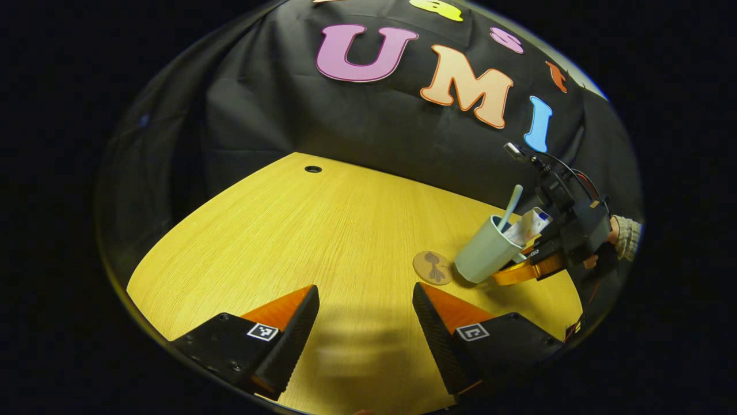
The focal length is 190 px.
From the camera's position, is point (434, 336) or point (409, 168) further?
point (409, 168)

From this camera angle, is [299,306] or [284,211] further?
[284,211]

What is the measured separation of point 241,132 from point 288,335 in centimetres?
68.5

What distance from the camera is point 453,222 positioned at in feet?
1.579

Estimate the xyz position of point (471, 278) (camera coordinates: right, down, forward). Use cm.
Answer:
(16.9, 12.6, 25.3)

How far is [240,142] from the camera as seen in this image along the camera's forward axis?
0.488m

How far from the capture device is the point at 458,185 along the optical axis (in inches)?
25.92

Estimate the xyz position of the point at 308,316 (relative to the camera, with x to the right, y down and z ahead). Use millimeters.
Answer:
(-44, 86, 109)

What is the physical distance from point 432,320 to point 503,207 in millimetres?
850

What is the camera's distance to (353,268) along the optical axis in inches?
10.56

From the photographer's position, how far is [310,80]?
1.410 ft

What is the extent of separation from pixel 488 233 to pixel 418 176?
45.6 centimetres

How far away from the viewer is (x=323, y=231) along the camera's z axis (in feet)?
1.054

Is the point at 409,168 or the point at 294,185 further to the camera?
the point at 409,168

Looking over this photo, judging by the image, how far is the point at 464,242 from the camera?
0.409 metres

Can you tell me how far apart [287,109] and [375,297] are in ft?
2.161

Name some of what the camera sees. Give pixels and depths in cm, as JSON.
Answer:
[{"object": "round coaster", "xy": [432, 267], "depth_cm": 30.9}, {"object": "worktop", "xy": [299, 230], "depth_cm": 30.5}, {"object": "pale cup", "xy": [482, 257], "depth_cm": 23.5}]

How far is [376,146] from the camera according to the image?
0.587 metres
